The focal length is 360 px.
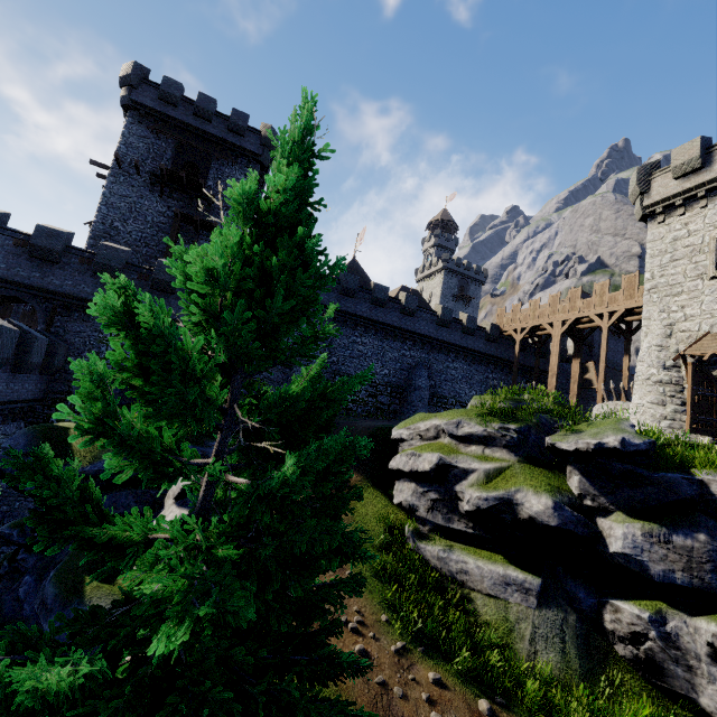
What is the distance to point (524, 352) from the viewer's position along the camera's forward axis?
1503 inches

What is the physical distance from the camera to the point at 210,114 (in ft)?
93.0

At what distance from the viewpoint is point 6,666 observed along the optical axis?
8.91 feet

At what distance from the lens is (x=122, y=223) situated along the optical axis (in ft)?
85.9

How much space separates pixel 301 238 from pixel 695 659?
14.2m

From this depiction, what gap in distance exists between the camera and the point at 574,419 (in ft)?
45.2

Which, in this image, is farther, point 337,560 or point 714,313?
point 714,313

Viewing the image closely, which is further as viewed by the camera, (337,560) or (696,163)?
(696,163)

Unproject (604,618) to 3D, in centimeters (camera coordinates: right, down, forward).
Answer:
(740, 784, 1079)

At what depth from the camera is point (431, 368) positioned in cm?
3391

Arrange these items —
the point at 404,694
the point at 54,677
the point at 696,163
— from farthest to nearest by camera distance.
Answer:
the point at 696,163, the point at 404,694, the point at 54,677

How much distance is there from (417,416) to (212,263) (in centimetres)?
1351

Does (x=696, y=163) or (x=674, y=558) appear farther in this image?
(x=696, y=163)

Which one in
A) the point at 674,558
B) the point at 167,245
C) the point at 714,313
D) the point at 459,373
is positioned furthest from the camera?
the point at 459,373

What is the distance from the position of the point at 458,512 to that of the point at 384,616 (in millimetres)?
4400

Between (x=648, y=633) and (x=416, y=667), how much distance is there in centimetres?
648

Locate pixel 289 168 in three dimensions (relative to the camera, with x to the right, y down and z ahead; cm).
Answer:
(-93, -256, 484)

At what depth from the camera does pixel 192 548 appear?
413cm

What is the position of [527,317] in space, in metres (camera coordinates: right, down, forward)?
(15.73, -3.81, 33.44)

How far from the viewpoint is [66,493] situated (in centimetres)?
407

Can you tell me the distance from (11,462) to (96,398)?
6.13 ft

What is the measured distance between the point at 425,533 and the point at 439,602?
2533mm

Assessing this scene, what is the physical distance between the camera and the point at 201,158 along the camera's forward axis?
29453 millimetres
